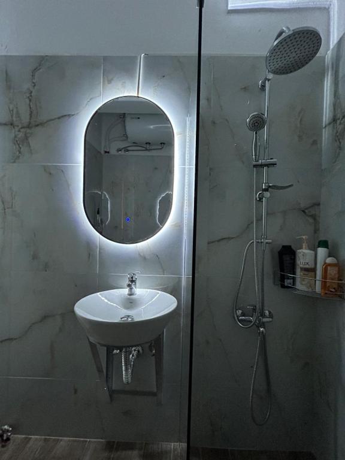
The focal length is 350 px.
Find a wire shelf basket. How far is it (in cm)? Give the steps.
Location: (313, 292)
Edge pixels: (274, 279), (344, 294)
Apparent size = sqrt((344 - 274)^2 + (294 - 279)^2) = 72 px
Actual size: about 29.5 cm
Depth = focal length * actual size / apparent size = 350 * 29.5 / 72 = 143.4 cm
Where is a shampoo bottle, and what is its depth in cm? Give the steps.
Location: (305, 267)
Edge pixels: (304, 236), (305, 290)
Apparent size = sqrt((305 - 304)^2 + (290 - 236)^2) = 54 px
Actual size: about 22.3 cm
Depth = focal length * actual size / apparent size = 350 * 22.3 / 54 = 144.5 cm
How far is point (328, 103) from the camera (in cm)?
141.6
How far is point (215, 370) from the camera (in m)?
1.597
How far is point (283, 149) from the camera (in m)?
1.470
